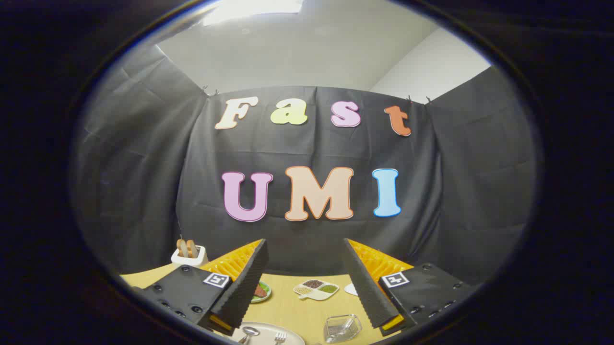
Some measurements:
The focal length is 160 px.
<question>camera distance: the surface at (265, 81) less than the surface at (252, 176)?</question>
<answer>no</answer>
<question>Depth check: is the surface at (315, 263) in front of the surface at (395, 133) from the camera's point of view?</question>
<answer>yes</answer>
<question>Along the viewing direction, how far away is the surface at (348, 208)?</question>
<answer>Somewhere near 752 mm.</answer>
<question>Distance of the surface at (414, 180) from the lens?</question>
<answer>762 mm, roughly.</answer>
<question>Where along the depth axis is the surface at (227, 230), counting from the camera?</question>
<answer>733 mm from the camera.</answer>
